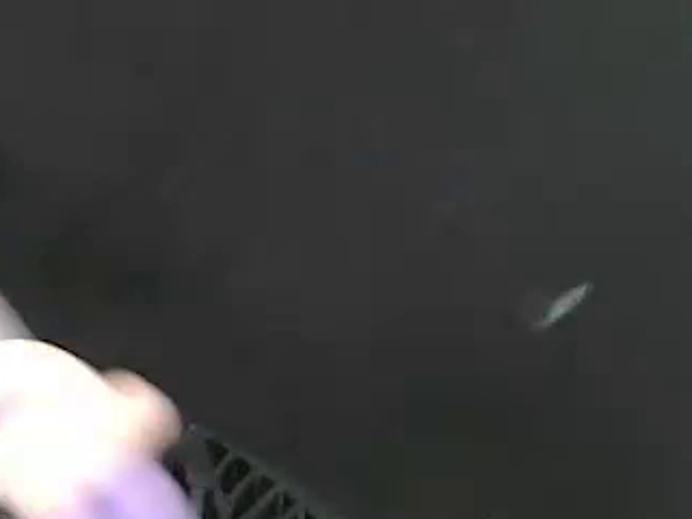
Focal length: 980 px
**In this picture, how far from the camera is the spot at [476, 208]? (Unit: centimetres) Use a full sentence.**
The distance between the camera and the spot at [476, 208] comes out to 37.7 cm.

**the depth at the spot at [290, 260]? (Unit: centimetres) Use a full sentence.**
From the viewpoint of this photo, the spot at [290, 260] is 34.5 cm away.

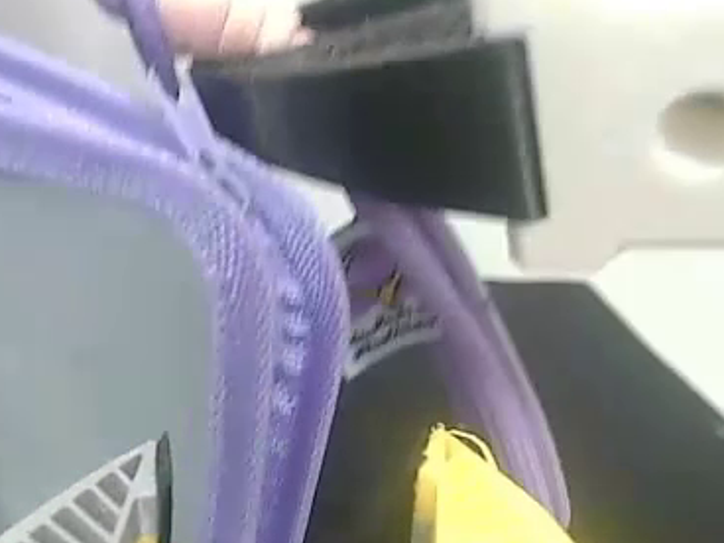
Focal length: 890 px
**In this picture, how far from the camera is the spot at [144, 463]? (Unit: centimetres) Use a full sentence.**
The distance between the camera and the spot at [144, 463] comes out to 12.1 cm.

**the depth at the spot at [81, 496]? (Unit: centimetres) Use a full sentence.**
From the viewpoint of this photo, the spot at [81, 496] is 10.9 cm away.

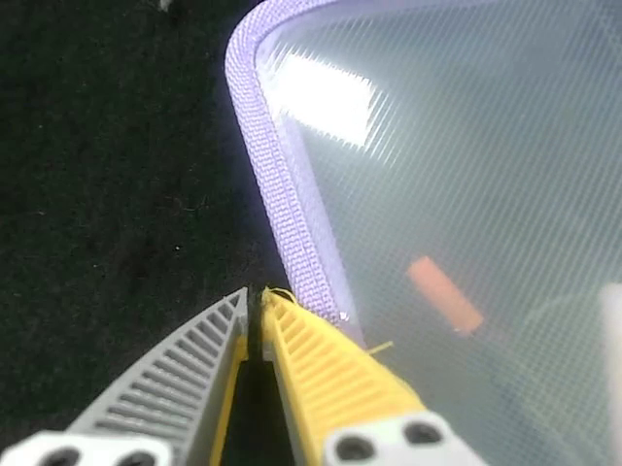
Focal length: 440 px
**In this picture, how far from the camera is the spot at [557, 214]? (Unit: centimetres) Use a full sentence.**
The distance between the camera and the spot at [557, 214] comes out to 15.1 cm.

**the depth at the pouch wall at [466, 176]? (Unit: centimetres) Use a full sentence.**
From the viewpoint of this photo, the pouch wall at [466, 176] is 15.3 cm away.

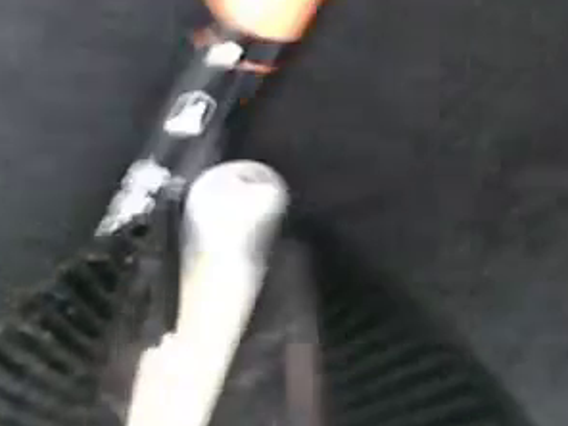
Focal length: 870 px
**In this picture, how far from the camera is the white pen at [169, 398]? (Unit: centimetres) Use a full sentence.**
The distance between the camera and the white pen at [169, 398] comes out to 14.2 cm.

**the depth at the spot at [332, 392]? (Unit: centimetres) Use a full sentence.**
From the viewpoint of this photo, the spot at [332, 392] is 9.8 cm away.

